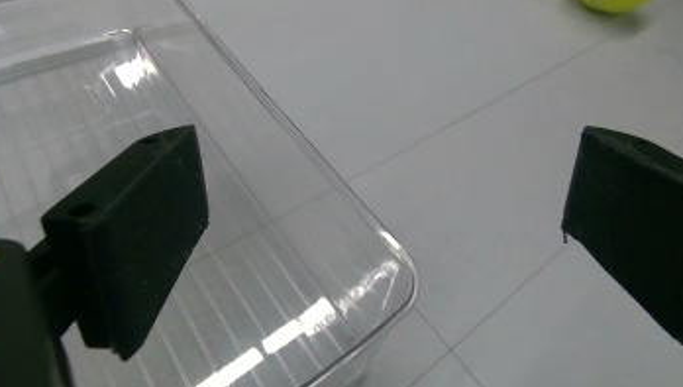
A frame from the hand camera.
At what distance from the camera does the surface at (279, 303) appear? (in cm) Just the number. Answer: 16.7
Okay, how far behind the surface at (309, 291) does the surface at (407, 4) sit? (in cm) Just the number. Answer: 14.8
What is the depth value of the surface at (629, 65)? (in cm) Just the number. Answer: 30.2
I want to know how far the surface at (240, 140) is from the camera. (in cm) Just the number. Answer: 21.6
Report the depth value at the surface at (197, 114). (in cm) Just the number. Answer: 22.5
What's the z-distance of the surface at (126, 110) from the camera? (in cm) Just the number. Answer: 22.0
Give the 3D distance separating the surface at (279, 303) and the surface at (126, 110). (in cm) Just the number. Answer: 13.2
